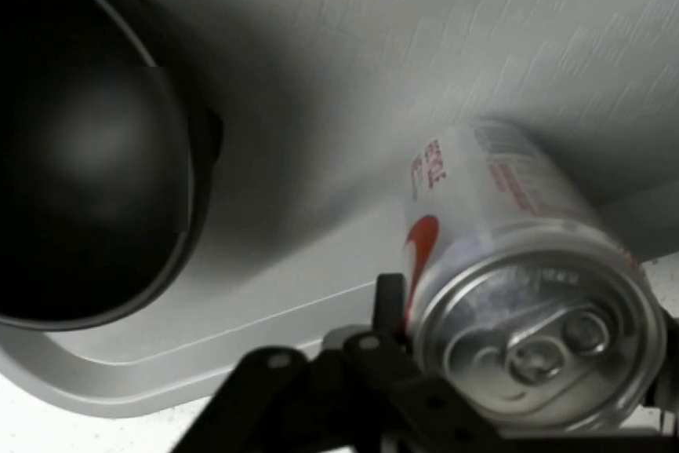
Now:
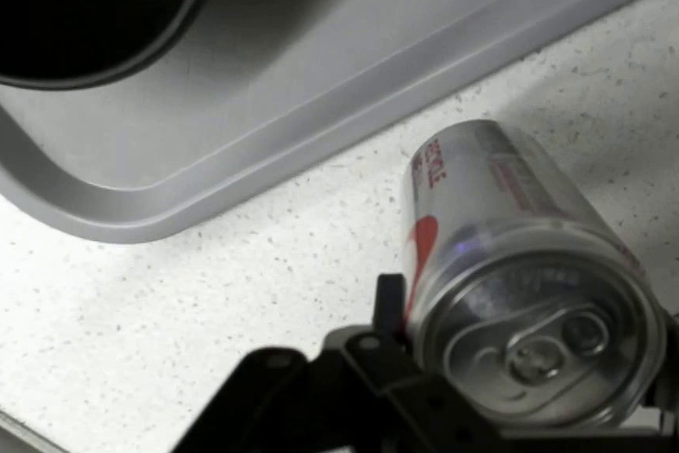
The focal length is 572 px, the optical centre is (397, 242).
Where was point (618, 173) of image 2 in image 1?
hidden
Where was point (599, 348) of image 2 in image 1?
moved
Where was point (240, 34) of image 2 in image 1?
[228, 250]
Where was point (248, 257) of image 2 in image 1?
hidden
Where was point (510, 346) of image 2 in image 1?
moved
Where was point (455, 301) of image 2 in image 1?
moved
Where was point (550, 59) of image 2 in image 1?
hidden
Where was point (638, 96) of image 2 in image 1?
hidden
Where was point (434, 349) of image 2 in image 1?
moved
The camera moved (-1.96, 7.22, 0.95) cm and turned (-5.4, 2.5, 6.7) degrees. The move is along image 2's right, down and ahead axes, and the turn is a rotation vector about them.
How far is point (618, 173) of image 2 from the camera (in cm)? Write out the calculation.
Match in image 1: hidden, so can't triangulate
Estimated depth ≈ 26.3 cm
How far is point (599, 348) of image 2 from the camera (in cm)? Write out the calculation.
Match in image 1: it moved, so can't triangulate
Estimated depth ≈ 13.2 cm
